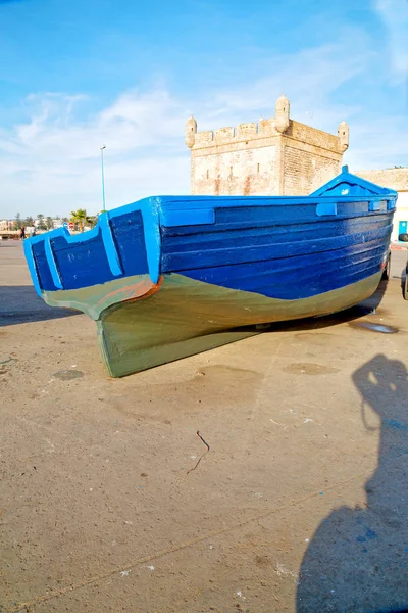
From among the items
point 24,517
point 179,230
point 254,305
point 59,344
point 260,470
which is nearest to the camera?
point 24,517

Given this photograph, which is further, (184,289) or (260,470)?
(184,289)

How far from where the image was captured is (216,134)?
3403 centimetres

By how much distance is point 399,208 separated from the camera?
132 feet

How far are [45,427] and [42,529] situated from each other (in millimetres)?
1192

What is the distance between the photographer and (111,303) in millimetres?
3900

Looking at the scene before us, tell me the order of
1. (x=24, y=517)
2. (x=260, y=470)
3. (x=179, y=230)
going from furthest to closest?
(x=179, y=230) > (x=260, y=470) > (x=24, y=517)

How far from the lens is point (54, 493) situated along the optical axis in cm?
233

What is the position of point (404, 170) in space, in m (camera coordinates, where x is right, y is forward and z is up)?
(20.07, 42.47, 13.63)

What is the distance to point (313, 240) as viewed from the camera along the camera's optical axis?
184 inches

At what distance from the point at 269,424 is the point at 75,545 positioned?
1.66 metres

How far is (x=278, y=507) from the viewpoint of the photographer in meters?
2.20

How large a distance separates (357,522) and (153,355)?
2.81m

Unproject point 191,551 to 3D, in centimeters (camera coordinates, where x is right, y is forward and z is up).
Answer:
(-6, 189, -109)

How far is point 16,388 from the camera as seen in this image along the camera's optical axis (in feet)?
12.9

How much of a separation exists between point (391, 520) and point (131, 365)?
9.23ft

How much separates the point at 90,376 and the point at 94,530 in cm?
238

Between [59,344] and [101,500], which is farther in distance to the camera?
[59,344]

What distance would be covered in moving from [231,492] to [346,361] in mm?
2809

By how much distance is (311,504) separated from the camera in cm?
221

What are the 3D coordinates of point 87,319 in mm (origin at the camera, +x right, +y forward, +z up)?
(-1996, 7250, -218)

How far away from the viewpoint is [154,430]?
122 inches

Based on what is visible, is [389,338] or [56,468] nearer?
[56,468]
